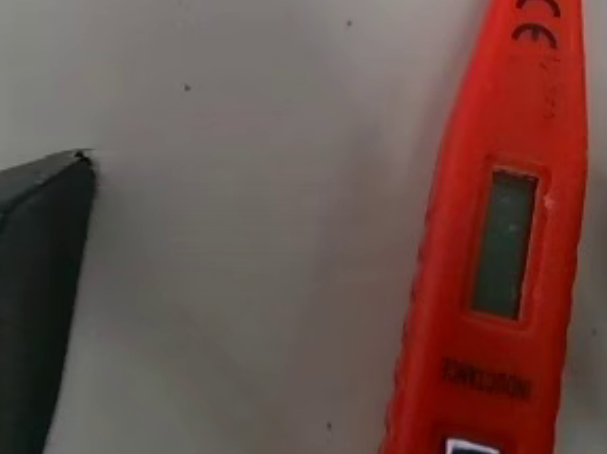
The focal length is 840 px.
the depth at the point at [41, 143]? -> Estimated at 0.101 m.
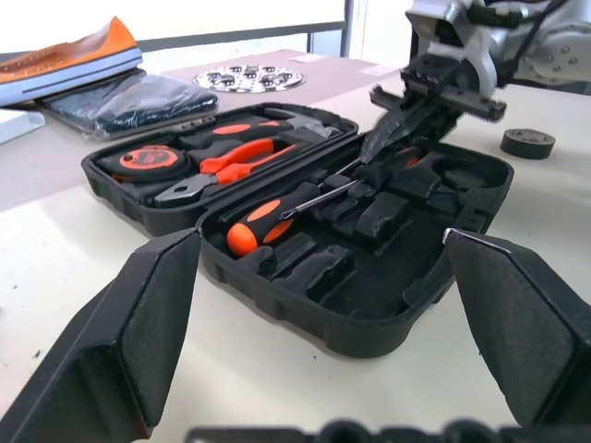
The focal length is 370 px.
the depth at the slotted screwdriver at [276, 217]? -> Estimated at 0.239 m.
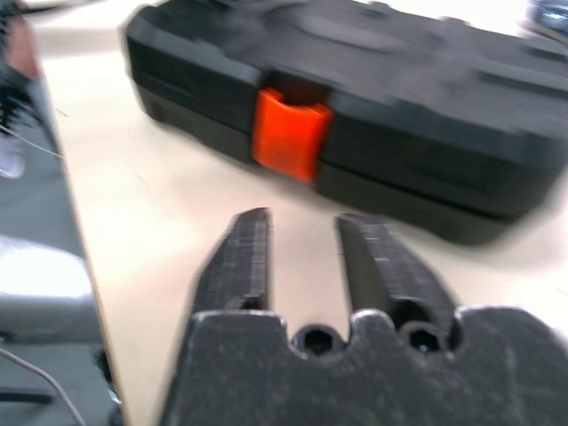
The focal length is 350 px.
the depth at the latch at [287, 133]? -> Estimated at 0.156 m.
